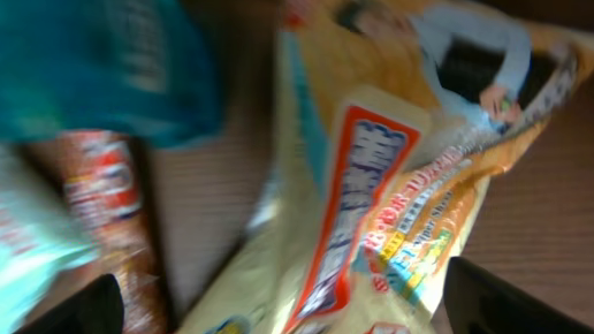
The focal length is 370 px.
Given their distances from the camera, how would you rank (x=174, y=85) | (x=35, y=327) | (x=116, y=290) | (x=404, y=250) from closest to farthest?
1. (x=35, y=327)
2. (x=116, y=290)
3. (x=174, y=85)
4. (x=404, y=250)

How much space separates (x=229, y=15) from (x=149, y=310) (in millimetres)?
147

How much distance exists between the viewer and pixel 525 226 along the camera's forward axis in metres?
0.181

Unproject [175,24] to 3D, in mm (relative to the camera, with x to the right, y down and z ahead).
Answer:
(-48, -56, 144)

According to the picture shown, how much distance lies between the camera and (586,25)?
7.04 inches

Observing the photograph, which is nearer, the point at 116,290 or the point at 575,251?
the point at 116,290

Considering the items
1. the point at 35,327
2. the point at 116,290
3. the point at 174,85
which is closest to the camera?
the point at 35,327

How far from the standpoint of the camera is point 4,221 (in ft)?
0.523

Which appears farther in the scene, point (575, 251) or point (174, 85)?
point (575, 251)

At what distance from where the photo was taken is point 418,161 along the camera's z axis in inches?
5.74

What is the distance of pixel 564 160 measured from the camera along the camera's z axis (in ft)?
0.591

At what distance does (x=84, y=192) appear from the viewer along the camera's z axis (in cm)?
17.0

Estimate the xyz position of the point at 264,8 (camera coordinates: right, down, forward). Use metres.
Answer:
(-0.016, -0.077, 0.180)

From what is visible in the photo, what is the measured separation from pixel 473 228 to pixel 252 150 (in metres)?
0.111

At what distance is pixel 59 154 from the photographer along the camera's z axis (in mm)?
182

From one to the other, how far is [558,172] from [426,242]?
0.075 metres

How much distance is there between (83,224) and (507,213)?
201 millimetres

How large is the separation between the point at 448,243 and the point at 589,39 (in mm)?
116

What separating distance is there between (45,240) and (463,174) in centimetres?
18.4

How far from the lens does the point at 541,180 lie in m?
0.180

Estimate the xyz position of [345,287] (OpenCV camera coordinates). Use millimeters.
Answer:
(19, 48, 151)

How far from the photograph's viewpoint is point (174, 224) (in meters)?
0.182
